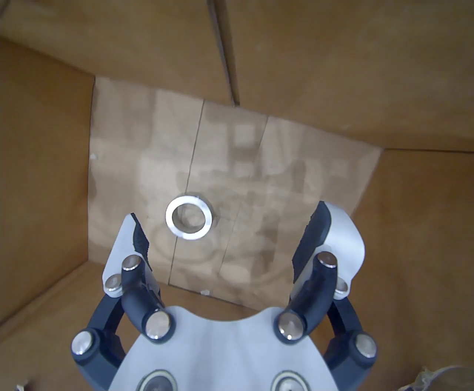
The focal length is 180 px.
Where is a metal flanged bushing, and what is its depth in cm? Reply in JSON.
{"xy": [182, 230], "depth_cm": 19.7}
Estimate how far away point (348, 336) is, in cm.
6.7
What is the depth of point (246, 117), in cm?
17.3
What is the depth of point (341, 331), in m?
0.072
